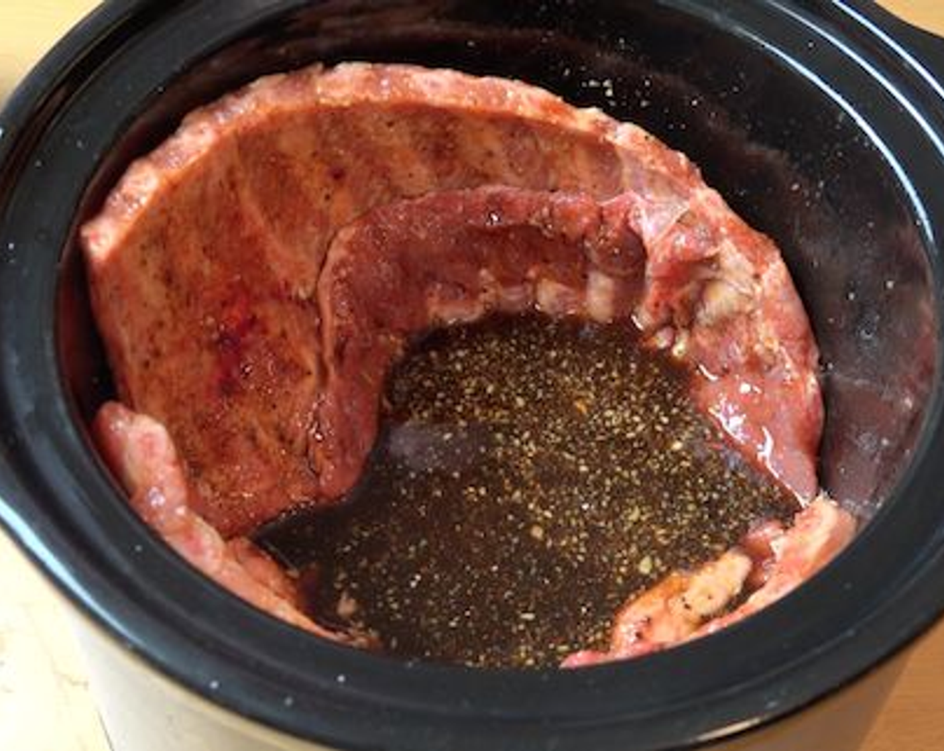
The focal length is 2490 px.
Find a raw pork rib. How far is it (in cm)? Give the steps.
Position in the image: (411, 251)
Endpoints: (88, 267), (812, 347)
Span in pixels = sqrt((812 - 88)^2 + (347 - 267)^2) = 728 px
Actual span: about 21.0 cm
Distance = focal length * actual span / span in pixels = 2490 * 21.0 / 728 = 71.8 cm
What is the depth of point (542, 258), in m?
0.745
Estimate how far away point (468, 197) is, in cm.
73.5
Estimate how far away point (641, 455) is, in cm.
72.4
